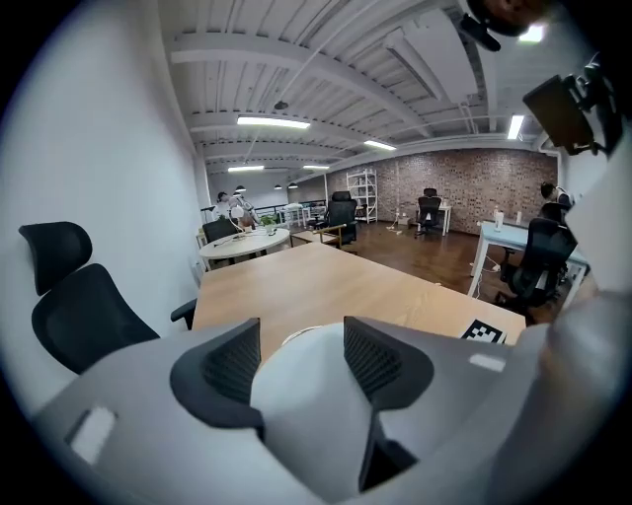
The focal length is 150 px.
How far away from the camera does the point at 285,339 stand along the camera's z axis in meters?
0.375

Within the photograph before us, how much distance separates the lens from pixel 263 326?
1.393 ft

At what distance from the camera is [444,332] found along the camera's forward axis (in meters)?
0.315

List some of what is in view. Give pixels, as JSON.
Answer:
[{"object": "kettle", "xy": [306, 415]}]
